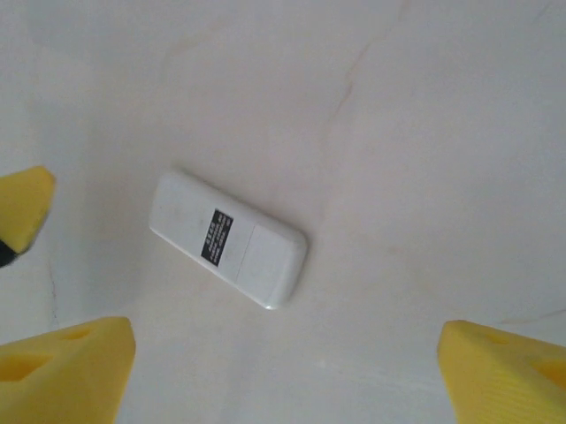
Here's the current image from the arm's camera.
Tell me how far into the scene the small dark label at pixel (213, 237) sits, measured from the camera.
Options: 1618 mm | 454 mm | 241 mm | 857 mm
241 mm

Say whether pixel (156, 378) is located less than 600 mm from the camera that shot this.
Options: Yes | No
Yes

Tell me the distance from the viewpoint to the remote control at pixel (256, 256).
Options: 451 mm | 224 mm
224 mm

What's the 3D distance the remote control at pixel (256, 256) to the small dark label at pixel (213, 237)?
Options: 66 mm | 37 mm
37 mm

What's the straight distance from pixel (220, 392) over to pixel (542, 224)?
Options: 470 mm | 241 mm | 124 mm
241 mm

